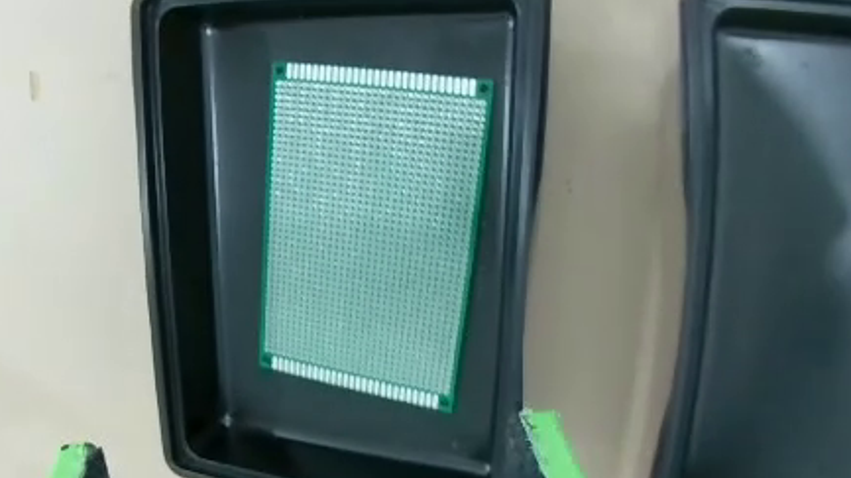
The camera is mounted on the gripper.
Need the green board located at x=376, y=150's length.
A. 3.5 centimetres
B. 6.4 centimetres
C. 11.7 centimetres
C
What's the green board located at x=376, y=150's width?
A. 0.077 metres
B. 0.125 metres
A
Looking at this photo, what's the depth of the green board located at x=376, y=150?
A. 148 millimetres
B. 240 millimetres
B
